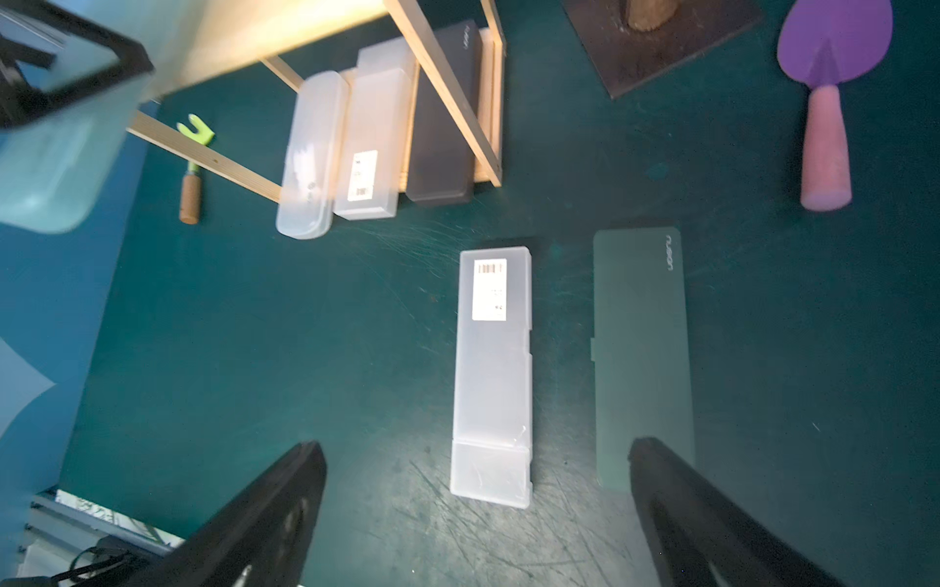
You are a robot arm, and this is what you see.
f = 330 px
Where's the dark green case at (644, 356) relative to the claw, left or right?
My answer: right.
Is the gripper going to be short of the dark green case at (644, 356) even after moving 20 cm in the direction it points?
No.
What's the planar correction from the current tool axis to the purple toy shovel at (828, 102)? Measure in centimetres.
Go 28.4 cm right and 8.7 cm up.
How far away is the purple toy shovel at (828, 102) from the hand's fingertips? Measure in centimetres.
I'd put it at 37.7 cm.
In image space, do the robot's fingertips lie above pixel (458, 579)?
Yes.
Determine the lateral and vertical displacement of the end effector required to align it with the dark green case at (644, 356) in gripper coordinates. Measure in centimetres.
Go 14.2 cm right and 8.6 cm down.
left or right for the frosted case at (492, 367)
I'd say right.
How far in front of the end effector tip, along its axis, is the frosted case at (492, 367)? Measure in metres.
0.180 m ahead.
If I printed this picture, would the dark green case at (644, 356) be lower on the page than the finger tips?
No.
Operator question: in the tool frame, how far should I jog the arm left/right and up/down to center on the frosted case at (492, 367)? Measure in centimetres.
Go 2.0 cm right and 12.0 cm down.
